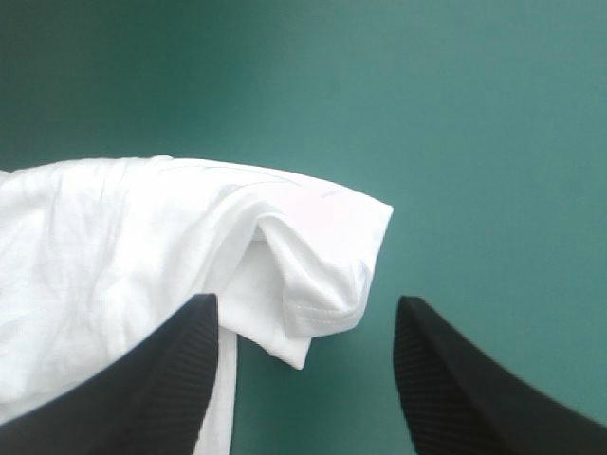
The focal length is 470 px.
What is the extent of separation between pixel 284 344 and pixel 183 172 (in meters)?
0.100

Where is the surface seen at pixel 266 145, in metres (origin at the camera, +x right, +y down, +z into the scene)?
(-0.020, -0.034, 0.261)

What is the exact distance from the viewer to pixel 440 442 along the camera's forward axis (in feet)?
0.291

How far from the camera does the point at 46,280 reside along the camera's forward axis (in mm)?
232

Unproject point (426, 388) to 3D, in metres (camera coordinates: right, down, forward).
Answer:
(0.025, 0.038, 0.097)

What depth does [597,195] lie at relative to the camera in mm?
261

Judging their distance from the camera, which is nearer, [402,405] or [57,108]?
[402,405]

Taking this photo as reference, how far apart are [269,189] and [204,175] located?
3.9 centimetres

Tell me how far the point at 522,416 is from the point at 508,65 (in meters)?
0.255

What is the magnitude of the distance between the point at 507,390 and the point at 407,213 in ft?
0.590

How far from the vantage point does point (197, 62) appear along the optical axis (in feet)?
0.895

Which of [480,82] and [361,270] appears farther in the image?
[480,82]

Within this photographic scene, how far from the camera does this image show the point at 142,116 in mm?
263

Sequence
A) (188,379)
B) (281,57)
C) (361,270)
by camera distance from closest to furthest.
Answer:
1. (188,379)
2. (361,270)
3. (281,57)

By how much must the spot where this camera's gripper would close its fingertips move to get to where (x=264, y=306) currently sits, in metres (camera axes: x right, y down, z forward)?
(-0.020, 0.017, 0.103)

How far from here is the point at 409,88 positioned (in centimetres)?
27.4

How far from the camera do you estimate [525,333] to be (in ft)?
0.790

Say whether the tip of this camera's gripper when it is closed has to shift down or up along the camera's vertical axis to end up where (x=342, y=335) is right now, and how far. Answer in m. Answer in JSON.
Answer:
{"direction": "down", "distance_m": 0.033}

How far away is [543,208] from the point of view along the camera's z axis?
0.258 meters

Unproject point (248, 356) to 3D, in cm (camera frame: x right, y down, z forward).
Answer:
(-2.6, 7.5, 23.2)

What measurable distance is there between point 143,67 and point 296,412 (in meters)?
0.204

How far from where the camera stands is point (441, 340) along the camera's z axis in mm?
95

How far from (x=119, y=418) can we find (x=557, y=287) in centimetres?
24.1

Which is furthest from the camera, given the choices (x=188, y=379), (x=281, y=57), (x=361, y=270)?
(x=281, y=57)

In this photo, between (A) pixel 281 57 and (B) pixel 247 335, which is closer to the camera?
(B) pixel 247 335

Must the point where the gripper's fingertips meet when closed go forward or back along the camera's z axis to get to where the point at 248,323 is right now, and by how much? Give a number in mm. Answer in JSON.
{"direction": "forward", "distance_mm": 102}

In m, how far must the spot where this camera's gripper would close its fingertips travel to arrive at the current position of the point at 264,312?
0.107
